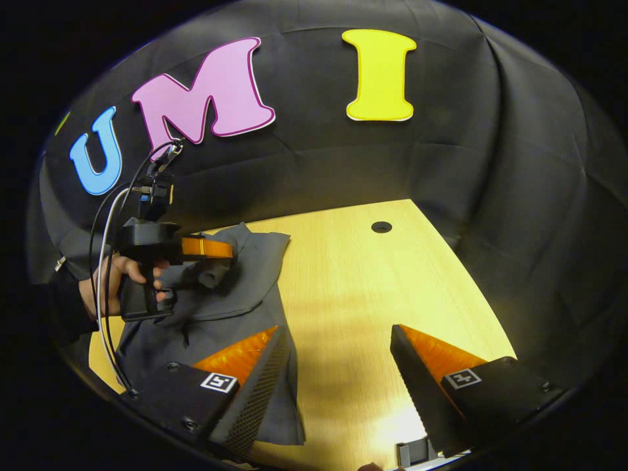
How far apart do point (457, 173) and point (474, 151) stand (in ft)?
0.359

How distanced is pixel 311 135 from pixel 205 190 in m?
0.350

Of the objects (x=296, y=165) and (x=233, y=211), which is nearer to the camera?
(x=296, y=165)

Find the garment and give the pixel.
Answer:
[226, 294]

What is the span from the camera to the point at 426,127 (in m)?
0.444

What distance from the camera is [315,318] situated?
0.364m

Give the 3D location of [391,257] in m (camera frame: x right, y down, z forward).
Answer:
(0.178, 0.057, 0.460)

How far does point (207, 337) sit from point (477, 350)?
1.643 feet

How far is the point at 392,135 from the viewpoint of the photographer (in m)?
0.467

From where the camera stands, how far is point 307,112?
0.412 meters

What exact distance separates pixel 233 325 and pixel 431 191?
0.708 meters

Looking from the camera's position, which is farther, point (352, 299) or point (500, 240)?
point (500, 240)

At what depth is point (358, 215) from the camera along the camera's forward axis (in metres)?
0.636

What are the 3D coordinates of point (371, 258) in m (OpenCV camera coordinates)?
(0.133, 0.059, 0.471)

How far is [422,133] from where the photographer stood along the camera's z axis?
460mm

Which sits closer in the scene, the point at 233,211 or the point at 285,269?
the point at 285,269

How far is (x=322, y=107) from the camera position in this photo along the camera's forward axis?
40.4 cm

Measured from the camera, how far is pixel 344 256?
0.495 meters
